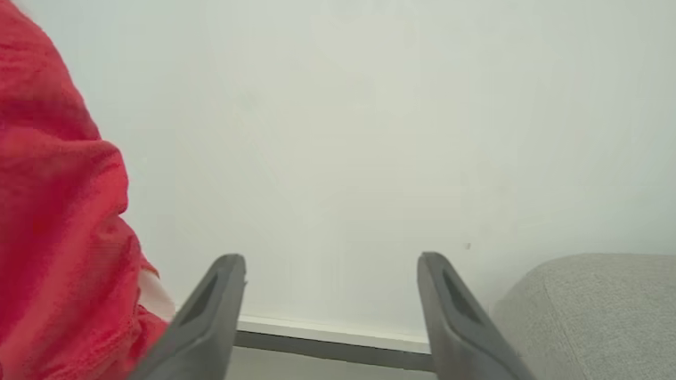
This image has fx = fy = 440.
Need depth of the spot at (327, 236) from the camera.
0.665 meters
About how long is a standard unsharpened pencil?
A standard unsharpened pencil is about 19 centimetres long.
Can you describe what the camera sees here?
The view is mostly a plain, pale wall with a baseboard along the bottom. Folds of red fabric fill the left edge, and a rounded grey upholstered shape sits at the lower right. Two grey gripper fingers reach in from the bottom, with nothing held between them.
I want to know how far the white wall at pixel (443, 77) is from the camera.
0.559 meters
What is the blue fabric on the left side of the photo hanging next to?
The fabric on the left is red, not blue, and it is in front of a pale wall.
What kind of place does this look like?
Indoors, facing a plain wall
